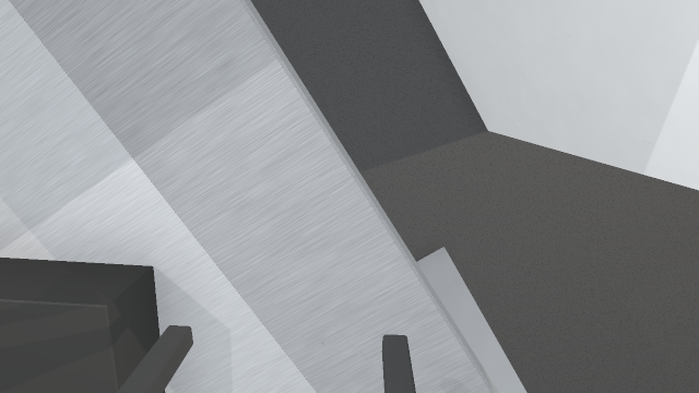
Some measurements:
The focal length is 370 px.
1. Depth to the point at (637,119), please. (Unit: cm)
43.7
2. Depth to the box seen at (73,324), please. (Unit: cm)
18.9
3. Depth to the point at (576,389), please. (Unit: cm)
129.0
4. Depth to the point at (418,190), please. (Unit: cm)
111.5
